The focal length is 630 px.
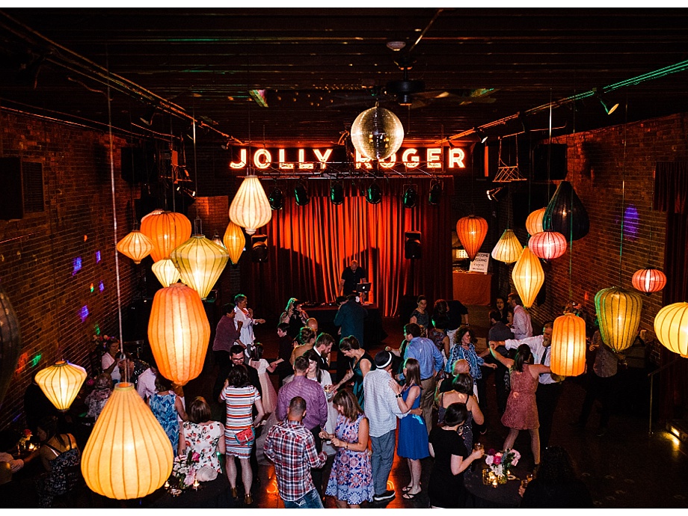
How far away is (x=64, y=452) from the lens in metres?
5.25

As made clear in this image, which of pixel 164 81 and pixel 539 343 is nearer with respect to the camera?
pixel 164 81

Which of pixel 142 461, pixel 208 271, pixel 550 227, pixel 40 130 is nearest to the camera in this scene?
pixel 142 461

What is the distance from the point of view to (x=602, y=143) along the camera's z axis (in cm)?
880

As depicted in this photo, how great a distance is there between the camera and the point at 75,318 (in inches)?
324

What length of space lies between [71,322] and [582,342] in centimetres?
626

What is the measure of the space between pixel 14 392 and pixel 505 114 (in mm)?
5970

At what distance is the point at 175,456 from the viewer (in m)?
5.20

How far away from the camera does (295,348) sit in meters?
6.58

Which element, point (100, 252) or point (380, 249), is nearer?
point (100, 252)

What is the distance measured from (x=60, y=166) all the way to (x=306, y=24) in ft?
19.0

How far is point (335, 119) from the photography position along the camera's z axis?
23.9 feet

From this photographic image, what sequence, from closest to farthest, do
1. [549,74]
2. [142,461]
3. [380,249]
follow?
[142,461], [549,74], [380,249]

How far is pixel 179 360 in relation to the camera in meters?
3.04

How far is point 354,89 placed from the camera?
5.00m

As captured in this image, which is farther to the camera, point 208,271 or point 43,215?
point 43,215

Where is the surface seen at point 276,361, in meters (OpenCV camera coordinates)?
(-0.74, 1.14, 7.00)

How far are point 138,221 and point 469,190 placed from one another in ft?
27.0

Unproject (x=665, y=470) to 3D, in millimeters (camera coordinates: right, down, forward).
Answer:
(3045, 2016, 5937)

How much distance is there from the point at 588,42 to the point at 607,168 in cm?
561

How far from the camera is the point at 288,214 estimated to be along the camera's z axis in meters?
12.8

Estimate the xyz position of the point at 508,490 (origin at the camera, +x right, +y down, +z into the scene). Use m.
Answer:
(1.33, 1.88, 5.10)

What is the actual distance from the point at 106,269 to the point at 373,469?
19.1 feet
